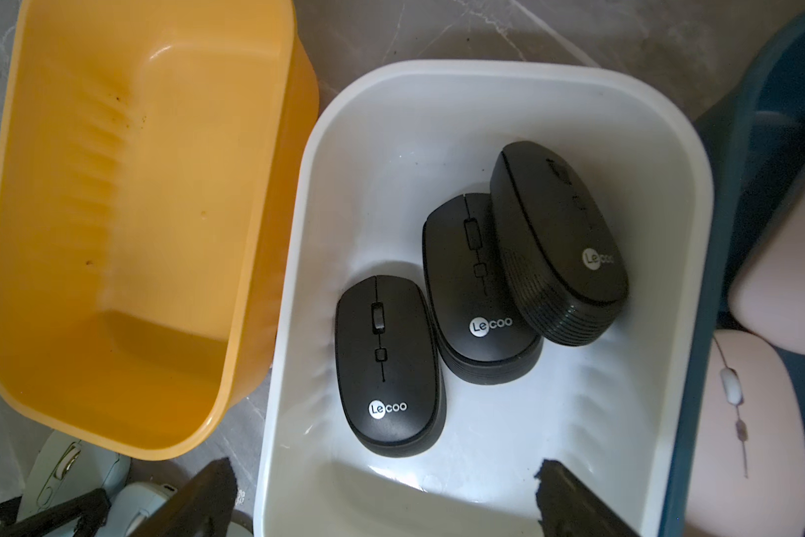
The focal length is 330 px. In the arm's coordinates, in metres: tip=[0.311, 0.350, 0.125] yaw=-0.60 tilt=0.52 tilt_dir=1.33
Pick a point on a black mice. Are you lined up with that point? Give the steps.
Black mice: at (385, 351)
Spot straight below the gripper: (406, 394)
Error right in the image ≈ -0.012 m
Error up in the image ≈ 0.021 m
Image right, in the arm's axes = (cos(yaw), sin(yaw)) = (cos(-0.60), sin(-0.60)) = (0.825, -0.565)
Image up, in the arm's axes = (-sin(yaw), cos(yaw)) = (0.565, 0.825)
Move = error right × image right + error up × image up = -0.012 × (0.825, -0.565) + 0.021 × (0.565, 0.825) = (0.002, 0.024) m
Target = tip + move = (0.311, 0.350) + (0.002, 0.024) = (0.313, 0.374) m
Distance to move = √(0.002² + 0.024²) = 0.024 m
Lined up (within 0.02 m)? 0.024 ≥ 0.02, so no
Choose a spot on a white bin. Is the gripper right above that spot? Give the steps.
White bin: at (359, 516)
Spot straight below the gripper: (406, 394)
Error right in the image ≈ -0.034 m
Error up in the image ≈ -0.083 m
Image right, in the arm's axes = (cos(yaw), sin(yaw)) = (cos(-0.60), sin(-0.60)) = (0.825, -0.565)
Image up, in the arm's axes = (-sin(yaw), cos(yaw)) = (0.565, 0.825)
Move = error right × image right + error up × image up = -0.034 × (0.825, -0.565) + (-0.083) × (0.565, 0.825) = (-0.075, -0.049) m
Target = tip + move = (0.311, 0.350) + (-0.075, -0.049) = (0.236, 0.301) m
Distance to move = √((-0.075)² + (-0.049)²) = 0.090 m
Lined up (within 0.02 m)? 0.090 ≥ 0.02, so no
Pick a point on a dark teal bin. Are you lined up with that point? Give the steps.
Dark teal bin: at (758, 171)
Spot straight below the gripper: (406, 394)
Error right in the image ≈ 0.180 m
Error up in the image ≈ 0.109 m
Image right, in the arm's axes = (cos(yaw), sin(yaw)) = (cos(-0.60), sin(-0.60)) = (0.825, -0.565)
Image up, in the arm's axes = (-sin(yaw), cos(yaw)) = (0.565, 0.825)
Move = error right × image right + error up × image up = 0.180 × (0.825, -0.565) + 0.109 × (0.565, 0.825) = (0.210, -0.012) m
Target = tip + move = (0.311, 0.350) + (0.210, -0.012) = (0.521, 0.338) m
Distance to move = √(0.210² + (-0.012)²) = 0.210 m
Lined up (within 0.02 m)? 0.210 ≥ 0.02, so no
